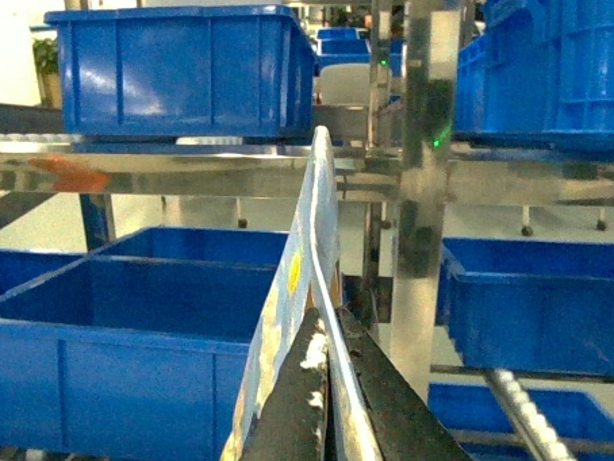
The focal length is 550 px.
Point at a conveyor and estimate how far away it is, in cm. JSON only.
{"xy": [534, 423], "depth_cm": 78.0}
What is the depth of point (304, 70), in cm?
87.4
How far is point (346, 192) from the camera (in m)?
0.47
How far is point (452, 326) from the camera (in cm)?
102.8
